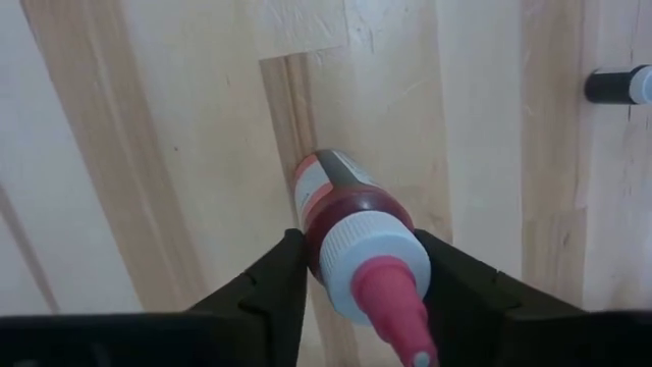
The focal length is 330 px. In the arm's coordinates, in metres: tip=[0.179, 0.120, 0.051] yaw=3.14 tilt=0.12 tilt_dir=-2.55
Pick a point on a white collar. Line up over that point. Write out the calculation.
White collar: at (362, 240)
Spot straight below the gripper: (358, 241)
Gap right in the image ≈ -0.005 m
Gap up in the image ≈ 0.016 m
Image right, in the arm's axes = (cos(yaw), sin(yaw)) = (cos(3.14), sin(3.14)) = (-1.000, 0.002)
Image up, in the arm's axes = (-sin(yaw), cos(yaw)) = (-0.002, -1.000)
Move = gap right × image right + gap up × image up = -0.005 × (-1.000, 0.002) + 0.016 × (-0.002, -1.000) = (0.005, -0.016) m
Target = tip + move = (0.179, 0.120) + (0.005, -0.016) = (0.184, 0.104) m
Distance to move = √(0.005² + (-0.016)²) = 0.017 m
Lined up to begin with (within 0.02 m)? 0.017 < 0.02, so yes
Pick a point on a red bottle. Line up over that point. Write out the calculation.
Red bottle: at (351, 218)
Spot straight below the gripper: (358, 241)
Gap right in the image ≈ -0.006 m
Gap up in the image ≈ 0.017 m
Image right, in the arm's axes = (cos(yaw), sin(yaw)) = (cos(3.14), sin(3.14)) = (-1.000, 0.002)
Image up, in the arm's axes = (-sin(yaw), cos(yaw)) = (-0.002, -1.000)
Move = gap right × image right + gap up × image up = -0.006 × (-1.000, 0.002) + 0.017 × (-0.002, -1.000) = (0.006, -0.017) m
Target = tip + move = (0.179, 0.120) + (0.006, -0.017) = (0.185, 0.103) m
Distance to move = √(0.006² + (-0.017)²) = 0.018 m
Lined up to begin with (within 0.02 m)? 0.018 < 0.02, so yes
